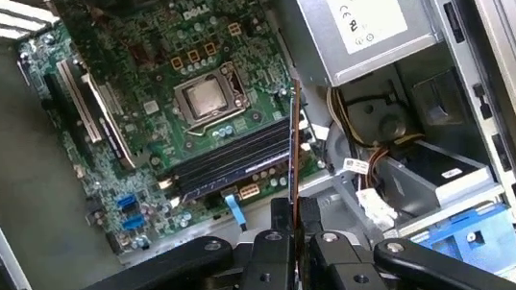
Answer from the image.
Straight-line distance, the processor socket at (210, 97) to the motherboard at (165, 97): 5 cm.
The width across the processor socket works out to 7 cm.
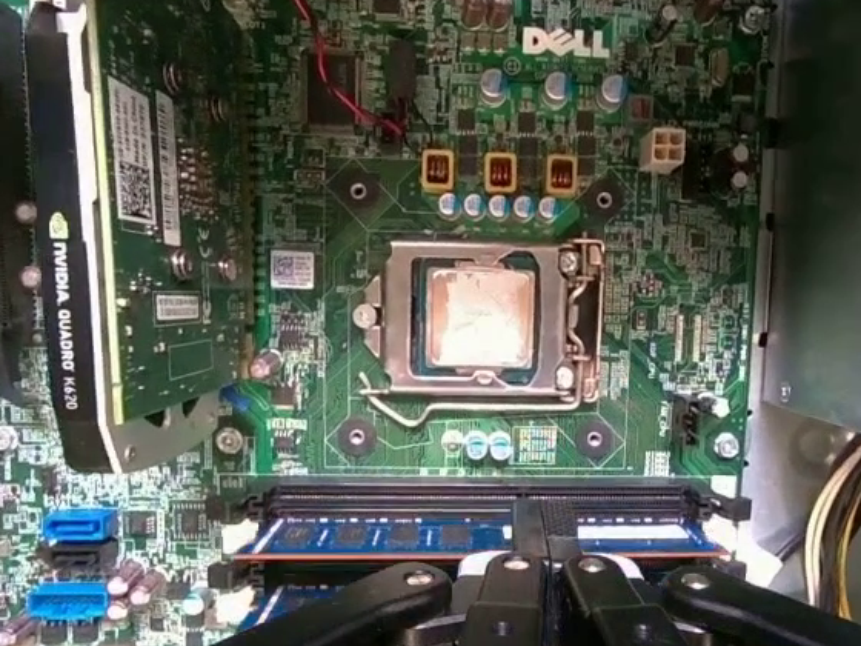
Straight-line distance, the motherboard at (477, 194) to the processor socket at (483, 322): 4 cm.
